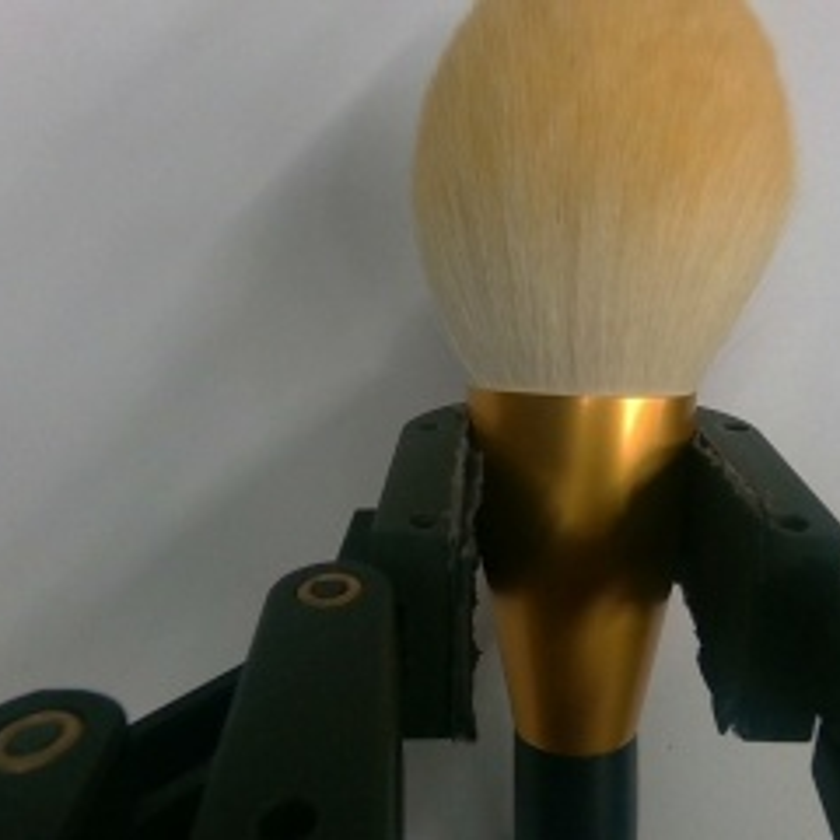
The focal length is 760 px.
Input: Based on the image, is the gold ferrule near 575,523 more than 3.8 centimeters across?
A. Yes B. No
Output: B
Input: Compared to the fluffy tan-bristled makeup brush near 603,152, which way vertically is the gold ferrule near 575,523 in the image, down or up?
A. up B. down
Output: B
